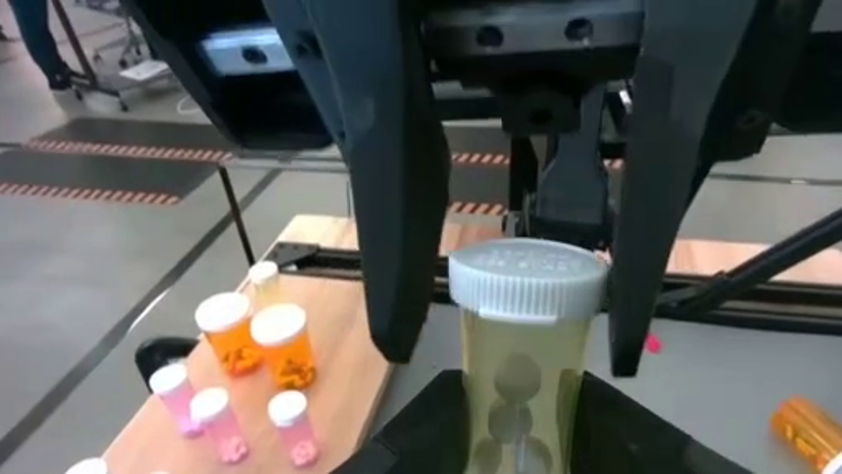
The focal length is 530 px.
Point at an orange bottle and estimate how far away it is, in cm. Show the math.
Pixel: (821, 441)
Endpoints: (807, 460), (836, 421)
Size in pixels = √((836 - 807)² + (460 - 421)²) = 49 px
Real size ≈ 4.0 cm
Distance = focal length × real size / size in pixels = 530 × 4.0 / 49 = 43.3 cm
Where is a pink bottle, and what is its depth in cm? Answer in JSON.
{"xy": [288, 405], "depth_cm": 38.2}
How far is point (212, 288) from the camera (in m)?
2.039
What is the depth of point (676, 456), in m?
0.069
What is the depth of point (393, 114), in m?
0.097
